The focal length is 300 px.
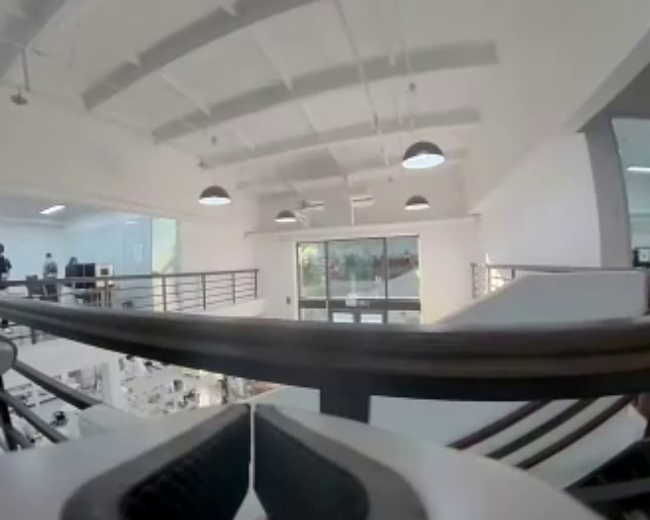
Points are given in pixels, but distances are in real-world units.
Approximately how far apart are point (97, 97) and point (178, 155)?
2034 mm

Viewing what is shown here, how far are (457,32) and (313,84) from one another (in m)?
1.987

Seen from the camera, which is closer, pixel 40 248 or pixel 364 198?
pixel 40 248

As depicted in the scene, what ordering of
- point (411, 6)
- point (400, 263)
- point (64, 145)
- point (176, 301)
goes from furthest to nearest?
point (400, 263)
point (176, 301)
point (64, 145)
point (411, 6)

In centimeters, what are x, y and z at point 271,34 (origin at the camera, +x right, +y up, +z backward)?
(-50.0, 260.4, -292.5)

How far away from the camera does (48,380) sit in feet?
1.841

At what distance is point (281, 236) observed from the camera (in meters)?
6.760

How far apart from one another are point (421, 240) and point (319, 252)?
2.223 m

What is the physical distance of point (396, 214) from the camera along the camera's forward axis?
6341 mm

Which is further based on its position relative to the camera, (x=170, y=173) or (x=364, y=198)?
(x=364, y=198)

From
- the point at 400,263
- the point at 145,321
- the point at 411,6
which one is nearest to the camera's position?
the point at 145,321

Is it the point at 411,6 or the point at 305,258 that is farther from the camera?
the point at 305,258

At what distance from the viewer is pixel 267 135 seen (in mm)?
5305

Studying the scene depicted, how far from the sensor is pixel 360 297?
659.1 centimetres

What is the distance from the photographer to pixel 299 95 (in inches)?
156.92

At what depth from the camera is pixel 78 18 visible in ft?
6.075

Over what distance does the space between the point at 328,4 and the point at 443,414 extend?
146.17 inches

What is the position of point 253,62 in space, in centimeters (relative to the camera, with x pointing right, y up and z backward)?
(-82.6, 259.9, -340.0)

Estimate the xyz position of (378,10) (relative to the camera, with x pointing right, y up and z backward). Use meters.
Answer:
(0.686, 2.617, -2.686)

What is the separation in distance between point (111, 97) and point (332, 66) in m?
3.097

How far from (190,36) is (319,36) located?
4.897ft

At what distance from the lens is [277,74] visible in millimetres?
3737

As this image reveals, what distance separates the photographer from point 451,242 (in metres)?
6.034
